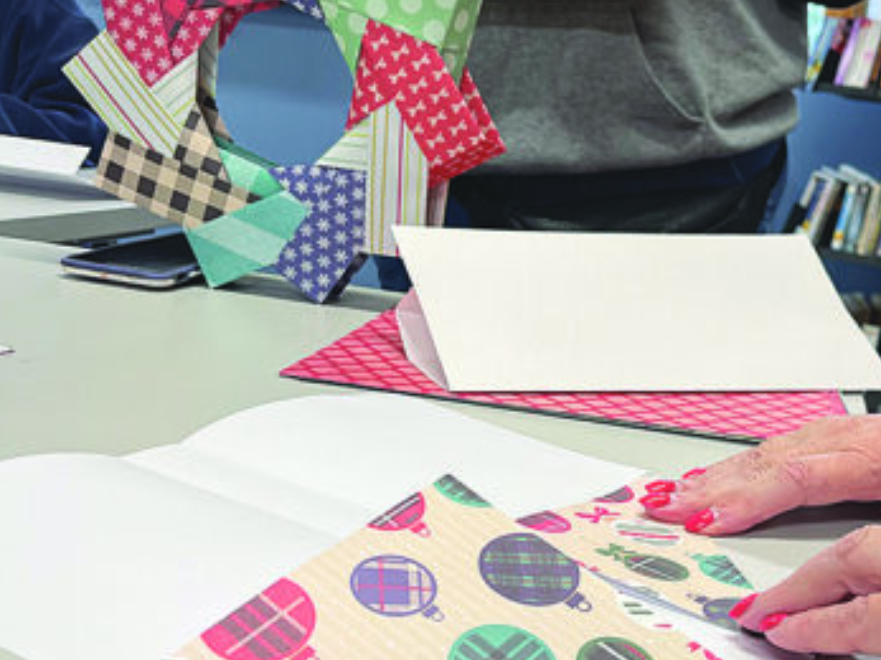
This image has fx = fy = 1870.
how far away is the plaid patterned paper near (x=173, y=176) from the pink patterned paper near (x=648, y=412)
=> 13.6in
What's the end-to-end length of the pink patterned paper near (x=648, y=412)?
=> 11.8in
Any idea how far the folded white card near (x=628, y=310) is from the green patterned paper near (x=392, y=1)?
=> 9.1in
